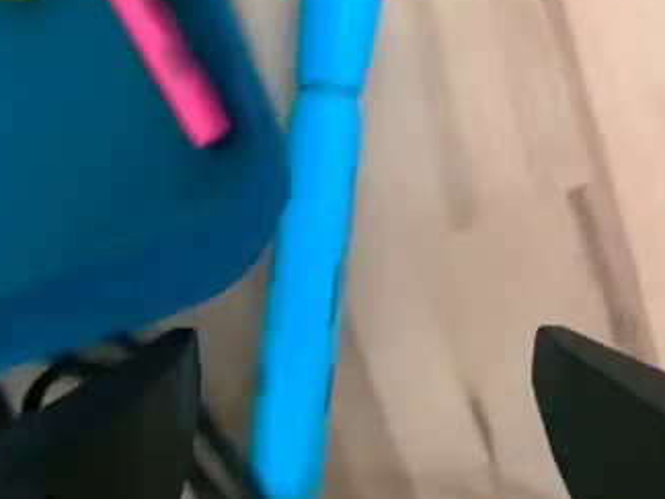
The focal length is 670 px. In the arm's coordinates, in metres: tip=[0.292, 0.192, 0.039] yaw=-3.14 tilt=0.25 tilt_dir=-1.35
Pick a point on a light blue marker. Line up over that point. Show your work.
Light blue marker: at (308, 222)
Where the gripper would land: (367, 301)
Gap right in the picture ≈ -0.013 m
Gap up in the picture ≈ 0.020 m
Picture right, in the arm's axes = (cos(yaw), sin(yaw)) = (cos(-3.14), sin(-3.14)) = (-1.000, -0.002)
Picture up, in the arm's axes = (-sin(yaw), cos(yaw)) = (0.002, -1.000)
Move = gap right × picture right + gap up × picture up = -0.013 × (-1.000, -0.002) + 0.020 × (0.002, -1.000) = (0.013, -0.020) m
Target = tip + move = (0.292, 0.192) + (0.013, -0.020) = (0.305, 0.172) m
Length of the move = √(0.013² + (-0.020)²) = 0.024 m
Already lined up (within 0.02 m)? 0.024 ≥ 0.02, so no
